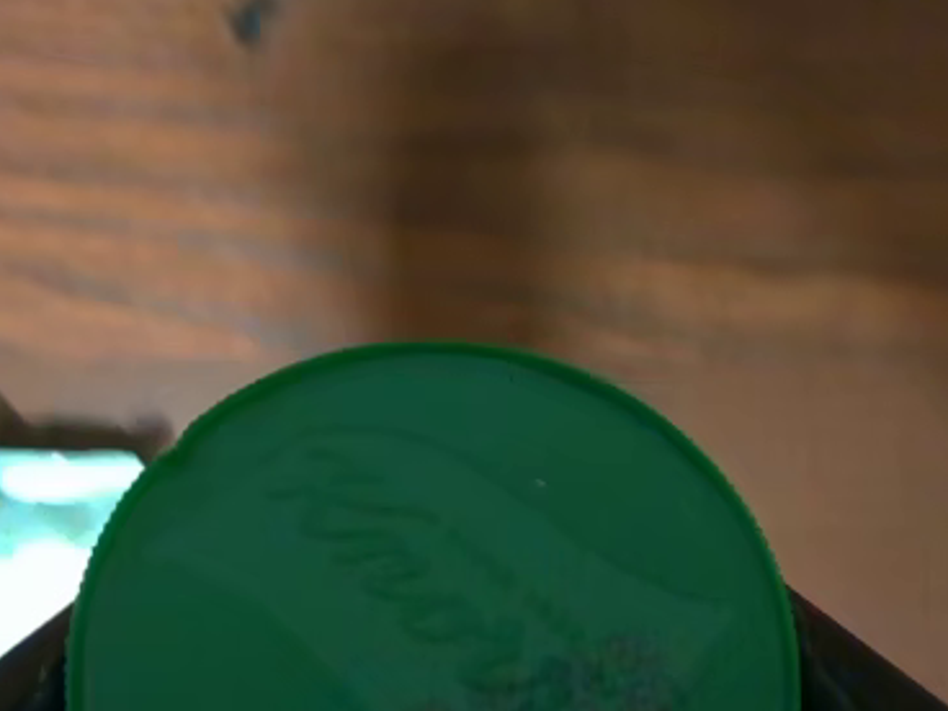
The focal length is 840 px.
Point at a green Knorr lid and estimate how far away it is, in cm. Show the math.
Position in the image: (434, 609)
Opposite edges: (86, 579), (779, 579)
Size in pixels = 779 - 86 = 693 px
Real size ~ 5.5 cm
Distance = focal length * real size / size in pixels = 840 * 5.5 / 693 = 6.7 cm
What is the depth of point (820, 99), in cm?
21.1
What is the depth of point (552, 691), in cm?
6.3
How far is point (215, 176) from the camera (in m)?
0.206
